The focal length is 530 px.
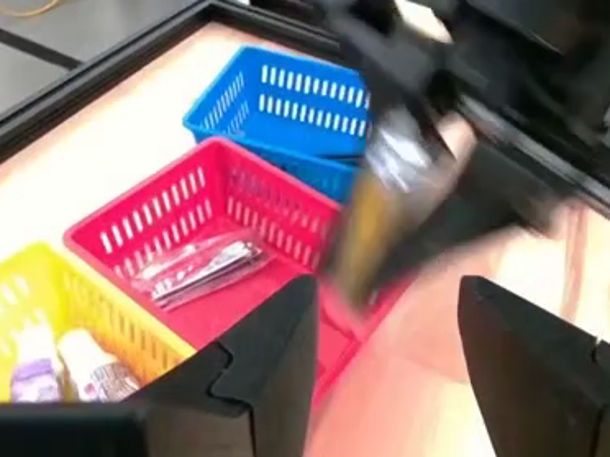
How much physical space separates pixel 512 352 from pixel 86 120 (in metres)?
0.41

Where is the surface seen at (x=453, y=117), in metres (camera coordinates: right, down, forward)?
(0.048, -0.036, 0.169)

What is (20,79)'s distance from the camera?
6.006ft

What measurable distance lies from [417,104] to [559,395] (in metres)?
0.12

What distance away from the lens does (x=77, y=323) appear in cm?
28.5

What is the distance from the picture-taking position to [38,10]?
215.0 centimetres

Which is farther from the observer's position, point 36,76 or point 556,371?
point 36,76

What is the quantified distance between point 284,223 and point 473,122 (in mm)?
180

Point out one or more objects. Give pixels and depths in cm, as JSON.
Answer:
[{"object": "red basket", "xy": [200, 264], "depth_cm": 32.2}, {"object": "yellow basket", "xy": [61, 362], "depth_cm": 26.9}]

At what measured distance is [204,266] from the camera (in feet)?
1.05

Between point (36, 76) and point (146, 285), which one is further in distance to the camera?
point (36, 76)

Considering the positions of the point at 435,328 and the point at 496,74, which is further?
the point at 435,328

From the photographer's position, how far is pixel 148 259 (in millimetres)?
320

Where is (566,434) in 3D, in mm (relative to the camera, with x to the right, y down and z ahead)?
(32, 26, 64)

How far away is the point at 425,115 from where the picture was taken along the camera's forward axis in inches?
6.68

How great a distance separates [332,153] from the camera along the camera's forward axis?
16.58 inches

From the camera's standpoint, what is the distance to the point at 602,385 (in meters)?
0.06

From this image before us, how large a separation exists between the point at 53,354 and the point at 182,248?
0.304 feet
